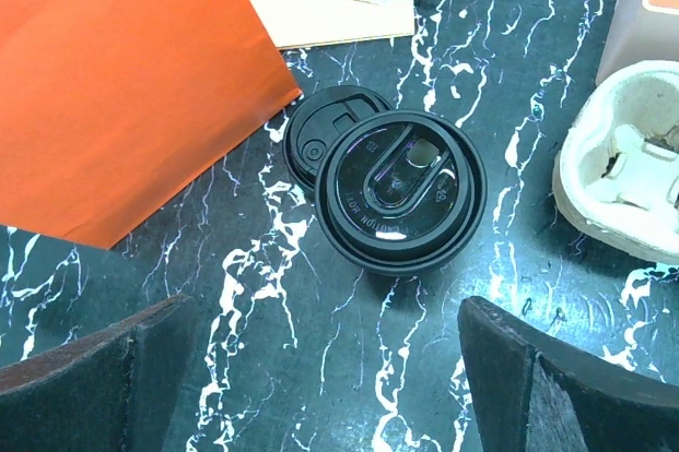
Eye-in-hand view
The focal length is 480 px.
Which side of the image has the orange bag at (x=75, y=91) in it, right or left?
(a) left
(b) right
(a)
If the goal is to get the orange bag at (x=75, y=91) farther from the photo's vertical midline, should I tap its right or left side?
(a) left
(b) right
(b)
